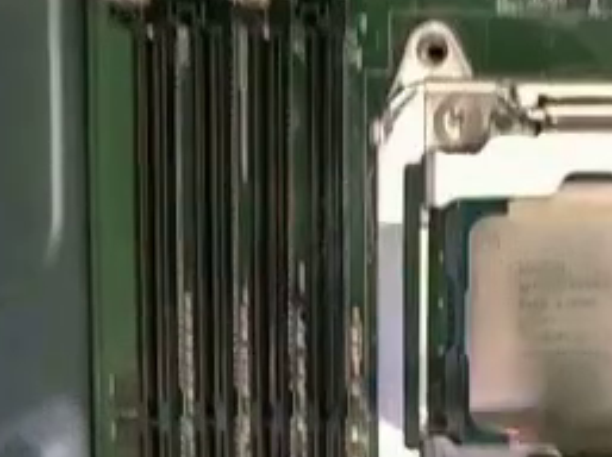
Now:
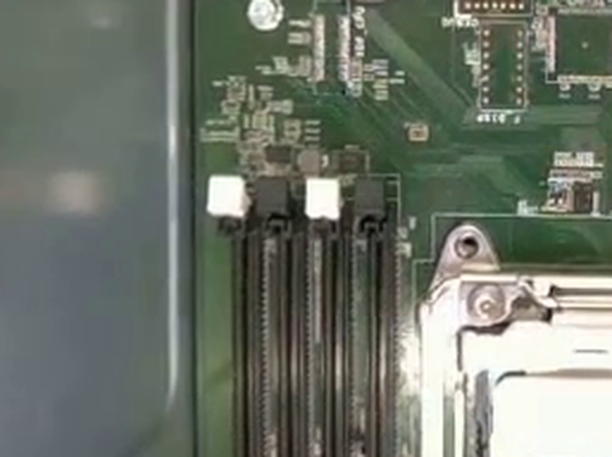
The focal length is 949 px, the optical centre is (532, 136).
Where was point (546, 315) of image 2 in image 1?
[534, 131]
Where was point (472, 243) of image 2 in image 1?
[440, 50]
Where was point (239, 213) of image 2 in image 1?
out of view
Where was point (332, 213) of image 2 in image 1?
out of view
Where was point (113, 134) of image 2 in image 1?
out of view
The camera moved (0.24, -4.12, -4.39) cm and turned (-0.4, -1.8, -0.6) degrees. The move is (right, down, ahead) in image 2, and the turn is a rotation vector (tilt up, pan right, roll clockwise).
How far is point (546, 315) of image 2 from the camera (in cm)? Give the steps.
Same point in image 1: (534, 131)
Lens distortion: small
Corrected for the turn = (534, 131) rotated by (0.4, 1.8, 0.6) degrees = (564, 125)
Parallax in y = 125 - 315 = -190 px
Pixels from centre = 125 - 136 = -11 px
Depth = (focal length · move down - pixels from centre · move ahead) / parallax = (949 · (-4.12) - (-11) · (-4.39)) / (-190) = (-3909.88 - 48.29) / (-190) = -3958.17 / (-190) = 20.8 cm
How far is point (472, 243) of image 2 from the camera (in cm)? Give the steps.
Same point in image 1: (440, 50)
Lens distortion: small
Corrected for the turn = (440, 50) rotated by (0.4, 1.8, 0.6) degrees = (471, 43)
Parallax in y = 43 - 243 = -200 px
Pixels from centre = 43 - 136 = -93 px
Depth = (focal length · move down - pixels from centre · move ahead) / parallax = (949 · (-4.12) - (-93) · (-4.39)) / (-200) = (-3909.88 - 408.27) / (-200) = -4318.15 / (-200) = 21.6 cm
